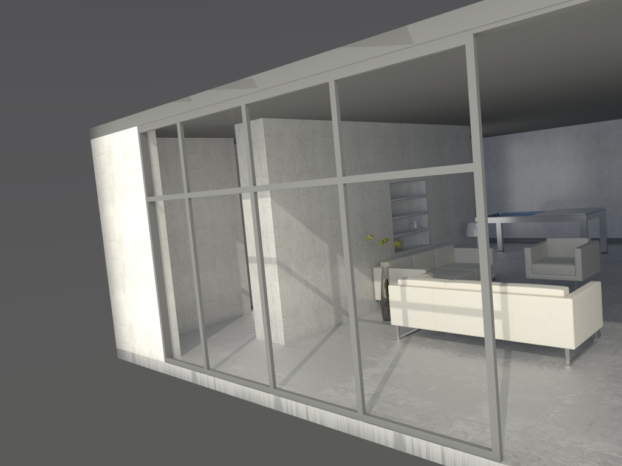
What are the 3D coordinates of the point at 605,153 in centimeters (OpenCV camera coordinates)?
(598, -162, 1095)

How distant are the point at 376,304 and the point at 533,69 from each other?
3.75 meters

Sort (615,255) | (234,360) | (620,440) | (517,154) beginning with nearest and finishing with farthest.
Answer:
(620,440) → (234,360) → (615,255) → (517,154)

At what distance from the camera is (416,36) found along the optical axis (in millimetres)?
3197

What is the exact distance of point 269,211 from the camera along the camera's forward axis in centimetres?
588

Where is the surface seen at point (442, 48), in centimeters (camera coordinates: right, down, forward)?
(76, -106, 310)

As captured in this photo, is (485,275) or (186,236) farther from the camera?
(186,236)

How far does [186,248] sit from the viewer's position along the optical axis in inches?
275

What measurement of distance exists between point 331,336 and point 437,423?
250 centimetres

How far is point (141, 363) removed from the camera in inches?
241

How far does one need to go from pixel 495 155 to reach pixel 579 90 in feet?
22.4

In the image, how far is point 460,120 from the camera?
802 cm

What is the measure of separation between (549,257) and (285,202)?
425cm

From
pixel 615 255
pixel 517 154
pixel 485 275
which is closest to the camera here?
pixel 485 275

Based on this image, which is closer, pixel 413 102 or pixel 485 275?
pixel 485 275

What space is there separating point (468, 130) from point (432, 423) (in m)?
6.39

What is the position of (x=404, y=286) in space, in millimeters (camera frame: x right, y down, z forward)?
(987, 559, 5665)

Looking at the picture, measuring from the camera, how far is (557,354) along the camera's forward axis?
16.1ft

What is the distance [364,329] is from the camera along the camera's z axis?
20.7 feet

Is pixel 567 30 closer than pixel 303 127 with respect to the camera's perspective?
Yes

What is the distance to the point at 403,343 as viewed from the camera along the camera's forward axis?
18.5 feet

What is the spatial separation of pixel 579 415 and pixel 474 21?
2.68 metres

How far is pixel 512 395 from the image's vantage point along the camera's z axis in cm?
410
